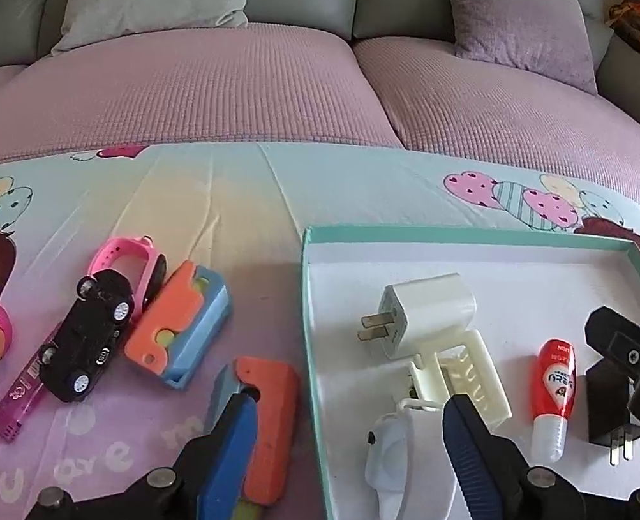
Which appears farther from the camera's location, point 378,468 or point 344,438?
point 344,438

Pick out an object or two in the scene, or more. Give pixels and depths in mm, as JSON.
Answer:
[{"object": "black toy car", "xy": [91, 335], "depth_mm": 173}, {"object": "white charger", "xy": [426, 310], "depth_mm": 182}, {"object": "red bottle", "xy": [556, 381], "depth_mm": 181}, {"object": "black adapter", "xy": [608, 399], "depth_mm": 171}, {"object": "purple box", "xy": [24, 393], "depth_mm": 162}, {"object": "pink watch", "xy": [126, 252], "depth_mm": 239}]

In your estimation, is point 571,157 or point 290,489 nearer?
point 290,489

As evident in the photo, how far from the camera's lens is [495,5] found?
2.072ft

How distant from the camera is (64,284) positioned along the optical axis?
0.722 ft

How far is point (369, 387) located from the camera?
0.638 ft

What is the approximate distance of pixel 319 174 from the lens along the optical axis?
1.051 feet

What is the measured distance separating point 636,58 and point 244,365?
1305mm

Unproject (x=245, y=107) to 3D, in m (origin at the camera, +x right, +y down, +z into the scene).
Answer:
(-0.086, -0.175, 0.420)

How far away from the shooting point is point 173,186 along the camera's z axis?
29.3 cm

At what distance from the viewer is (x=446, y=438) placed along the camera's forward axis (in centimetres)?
11.0

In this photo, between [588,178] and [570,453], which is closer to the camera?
[570,453]

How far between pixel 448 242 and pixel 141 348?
0.20 meters

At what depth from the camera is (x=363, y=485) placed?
0.16m

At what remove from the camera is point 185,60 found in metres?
0.51

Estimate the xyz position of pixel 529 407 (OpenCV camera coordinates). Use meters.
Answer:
(0.120, 0.082, 0.190)

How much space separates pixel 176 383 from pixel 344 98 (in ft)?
1.34

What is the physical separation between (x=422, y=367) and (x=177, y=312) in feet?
0.42
